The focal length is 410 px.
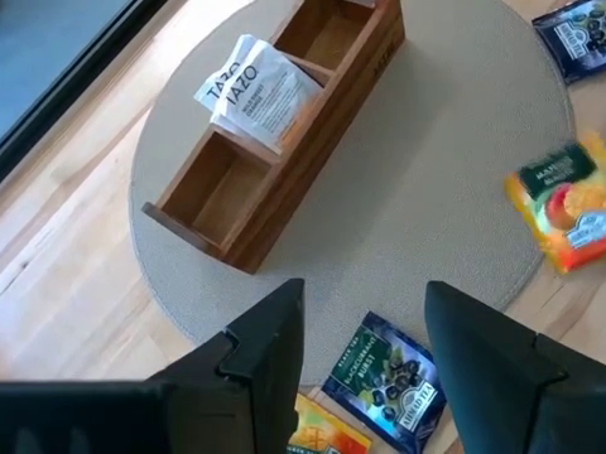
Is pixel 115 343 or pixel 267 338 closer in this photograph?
pixel 267 338

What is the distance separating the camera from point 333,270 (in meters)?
0.306

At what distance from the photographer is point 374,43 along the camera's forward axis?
1.041 ft

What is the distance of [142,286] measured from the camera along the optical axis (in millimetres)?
364

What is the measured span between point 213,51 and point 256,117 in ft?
0.528

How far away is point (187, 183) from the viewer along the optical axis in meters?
0.331

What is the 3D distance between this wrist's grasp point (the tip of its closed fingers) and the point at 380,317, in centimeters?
17.9

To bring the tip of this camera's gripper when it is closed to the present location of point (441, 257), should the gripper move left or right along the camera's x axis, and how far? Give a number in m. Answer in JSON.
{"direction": "right", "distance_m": 0.079}

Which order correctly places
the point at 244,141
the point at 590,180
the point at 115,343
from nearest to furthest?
the point at 590,180, the point at 244,141, the point at 115,343

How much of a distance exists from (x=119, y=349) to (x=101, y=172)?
18.1 cm

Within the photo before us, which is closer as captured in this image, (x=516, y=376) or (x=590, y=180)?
(x=516, y=376)

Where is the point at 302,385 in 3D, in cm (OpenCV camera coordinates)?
(0.0, 11.2, 28.8)

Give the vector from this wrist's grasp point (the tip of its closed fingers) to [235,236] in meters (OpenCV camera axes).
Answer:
(-0.065, -0.013, 0.181)

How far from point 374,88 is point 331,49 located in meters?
0.057

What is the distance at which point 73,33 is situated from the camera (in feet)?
6.799

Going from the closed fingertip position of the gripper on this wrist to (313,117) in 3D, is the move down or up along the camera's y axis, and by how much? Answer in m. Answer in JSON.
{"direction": "up", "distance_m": 0.100}

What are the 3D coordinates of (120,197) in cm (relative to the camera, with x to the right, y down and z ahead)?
(-17.4, -2.8, 40.6)

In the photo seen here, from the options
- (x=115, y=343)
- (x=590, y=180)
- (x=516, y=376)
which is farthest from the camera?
(x=115, y=343)

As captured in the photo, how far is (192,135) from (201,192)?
0.267ft

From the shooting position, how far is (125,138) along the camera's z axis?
430 mm

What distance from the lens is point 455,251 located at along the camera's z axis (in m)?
0.279

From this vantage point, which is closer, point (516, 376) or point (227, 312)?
point (516, 376)

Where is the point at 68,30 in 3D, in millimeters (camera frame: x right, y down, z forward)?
(-1147, -966, 2095)

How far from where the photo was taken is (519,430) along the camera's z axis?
2.43 inches

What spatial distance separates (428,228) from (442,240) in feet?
0.043

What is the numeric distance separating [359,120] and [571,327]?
217mm

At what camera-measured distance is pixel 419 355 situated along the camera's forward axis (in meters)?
0.259
